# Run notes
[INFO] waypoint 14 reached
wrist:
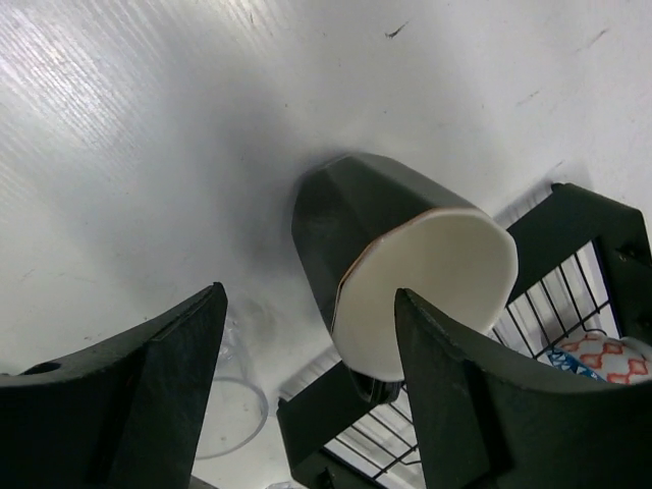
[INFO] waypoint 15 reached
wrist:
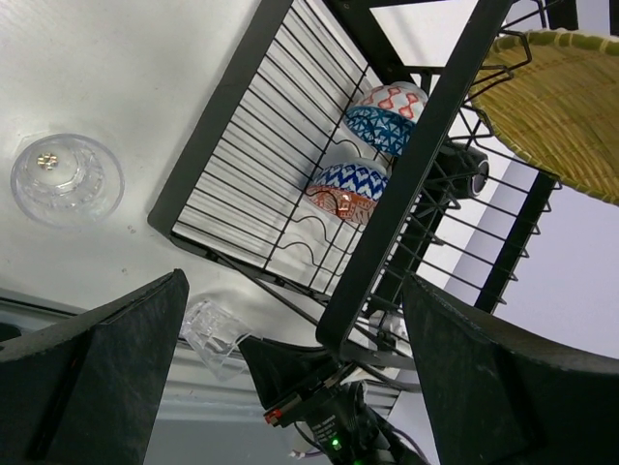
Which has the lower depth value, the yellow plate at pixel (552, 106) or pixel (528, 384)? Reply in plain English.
Pixel (528, 384) is the nearer one.
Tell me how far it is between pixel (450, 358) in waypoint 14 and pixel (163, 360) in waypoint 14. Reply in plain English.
About 2.6 inches.
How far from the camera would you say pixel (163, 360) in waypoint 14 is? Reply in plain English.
Approximately 3.7 inches.
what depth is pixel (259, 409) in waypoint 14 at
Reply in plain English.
Roughly 12.6 inches.
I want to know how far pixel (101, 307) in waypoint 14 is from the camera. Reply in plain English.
Its depth is about 9.4 inches.
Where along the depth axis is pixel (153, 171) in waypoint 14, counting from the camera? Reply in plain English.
About 8.3 inches from the camera.
